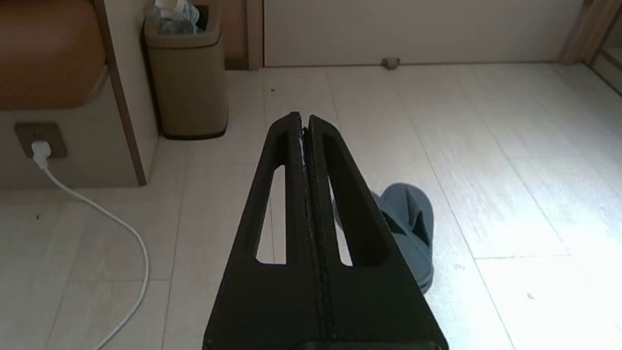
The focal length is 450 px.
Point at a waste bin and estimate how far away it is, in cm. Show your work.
Pixel: (187, 60)
Endpoints: (153, 77), (224, 67)
Size in pixels = √((224 − 153)² + (77 − 67)²) = 72 px
Physical size ≈ 16.6 cm
Depth = focal length × physical size / size in pixels = 450 × 16.6 / 72 = 103.8 cm
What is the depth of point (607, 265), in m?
0.86
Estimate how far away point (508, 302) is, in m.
0.81
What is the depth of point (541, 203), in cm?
98.3
